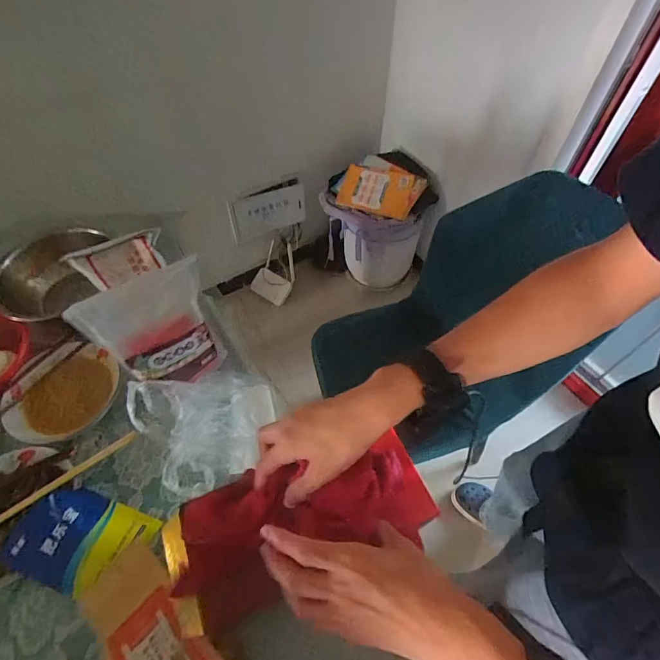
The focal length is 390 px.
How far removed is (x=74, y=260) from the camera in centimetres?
61.4

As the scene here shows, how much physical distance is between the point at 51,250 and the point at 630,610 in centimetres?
98.2

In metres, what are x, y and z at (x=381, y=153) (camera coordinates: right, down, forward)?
(0.206, -0.703, 1.535)

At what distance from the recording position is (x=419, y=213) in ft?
4.843

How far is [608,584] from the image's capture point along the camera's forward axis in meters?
0.361

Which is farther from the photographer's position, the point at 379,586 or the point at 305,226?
the point at 305,226

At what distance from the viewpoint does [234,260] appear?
1644 mm

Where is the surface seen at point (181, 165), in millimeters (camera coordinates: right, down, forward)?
(-488, -541, 1268)

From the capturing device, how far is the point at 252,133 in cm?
118.4

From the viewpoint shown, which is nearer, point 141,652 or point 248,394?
point 141,652

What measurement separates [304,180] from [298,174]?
0.049 meters

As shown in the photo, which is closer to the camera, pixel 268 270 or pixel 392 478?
pixel 392 478

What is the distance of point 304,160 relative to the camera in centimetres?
140.1

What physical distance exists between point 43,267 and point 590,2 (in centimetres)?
133.6

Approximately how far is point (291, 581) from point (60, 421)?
517 mm

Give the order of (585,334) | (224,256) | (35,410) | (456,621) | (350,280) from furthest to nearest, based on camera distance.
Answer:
(350,280), (224,256), (35,410), (585,334), (456,621)

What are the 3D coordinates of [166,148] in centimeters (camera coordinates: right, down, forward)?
(-51.1, -56.6, 120.4)

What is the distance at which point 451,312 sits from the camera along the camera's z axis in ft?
3.996

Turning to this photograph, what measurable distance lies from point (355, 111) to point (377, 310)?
65.4 centimetres

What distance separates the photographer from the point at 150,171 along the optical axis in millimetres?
1274

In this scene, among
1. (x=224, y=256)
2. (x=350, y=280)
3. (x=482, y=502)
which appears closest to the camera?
(x=482, y=502)

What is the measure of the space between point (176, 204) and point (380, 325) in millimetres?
858

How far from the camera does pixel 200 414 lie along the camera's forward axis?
1.938 feet
